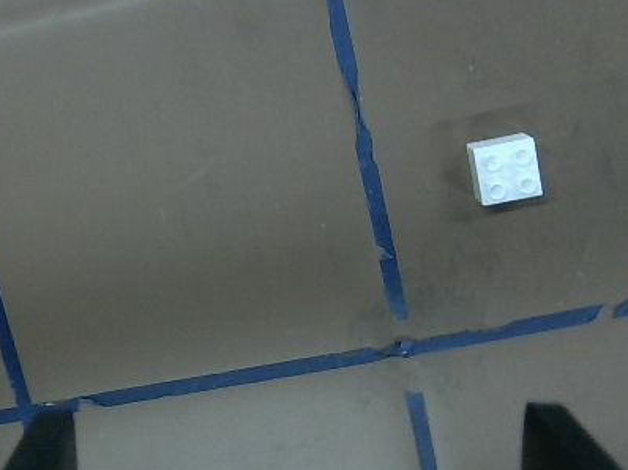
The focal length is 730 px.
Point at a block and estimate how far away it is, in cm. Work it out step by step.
Pixel: (502, 161)
Opposite edges: (472, 175), (536, 164)
Size in pixels = sqrt((536 - 472)^2 + (175 - 164)^2) = 65 px
Real size: about 3.3 cm
Distance = focal length * real size / size in pixels = 730 * 3.3 / 65 = 37.1 cm
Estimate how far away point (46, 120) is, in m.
0.430
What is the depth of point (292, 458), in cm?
45.2
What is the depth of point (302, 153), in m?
0.419
